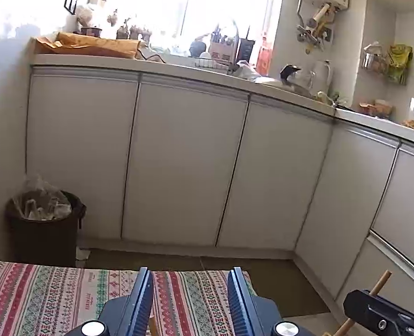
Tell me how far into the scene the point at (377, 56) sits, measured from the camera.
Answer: 1.23 m
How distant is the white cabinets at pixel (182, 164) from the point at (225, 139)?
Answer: 0.19 m
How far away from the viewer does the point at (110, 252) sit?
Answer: 1.10 m
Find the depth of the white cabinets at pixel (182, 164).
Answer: 1.05 m
